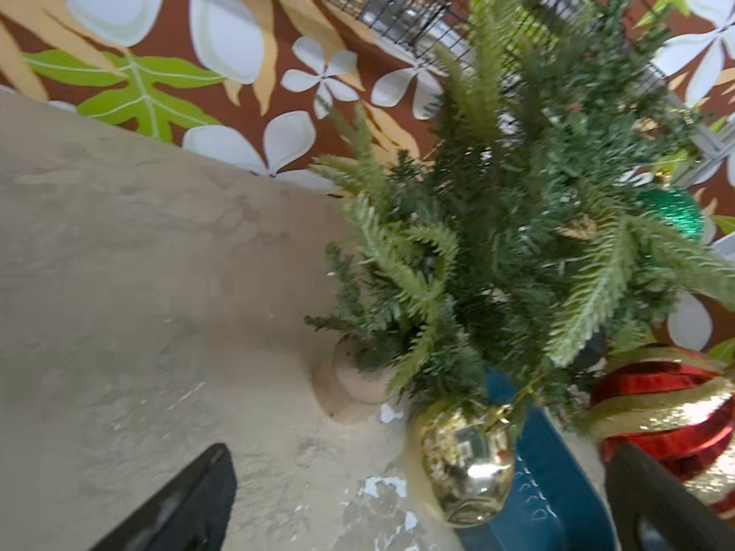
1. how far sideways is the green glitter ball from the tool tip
0.161 meters right.
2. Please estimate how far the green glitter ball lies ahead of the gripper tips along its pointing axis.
0.177 meters.
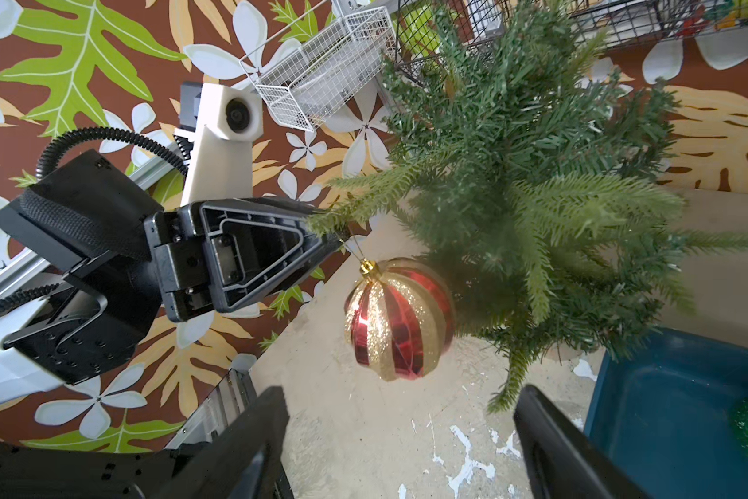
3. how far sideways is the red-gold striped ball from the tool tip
0.001 meters left.
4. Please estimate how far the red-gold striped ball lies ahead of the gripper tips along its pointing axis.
0.073 meters.
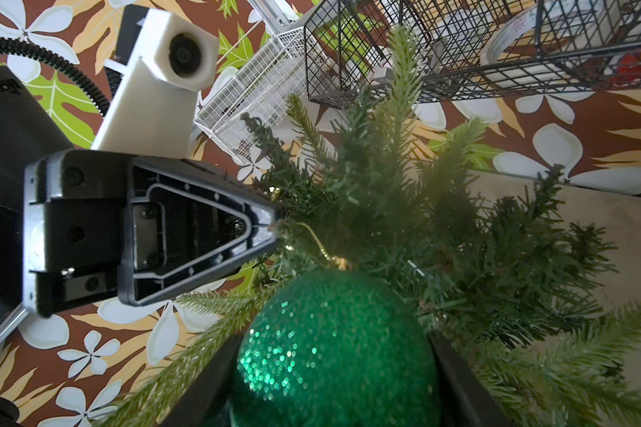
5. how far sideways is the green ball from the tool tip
0.001 meters right.
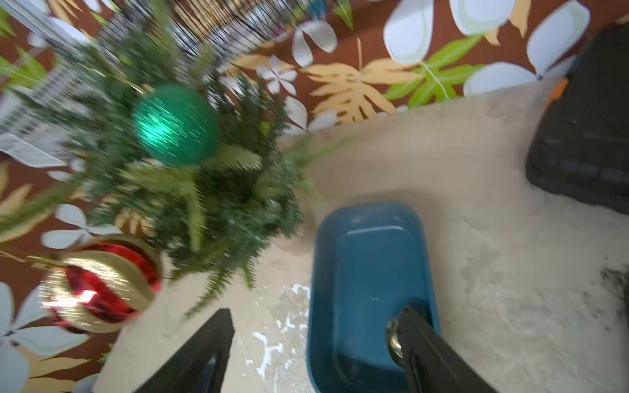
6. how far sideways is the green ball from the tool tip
0.098 meters left.
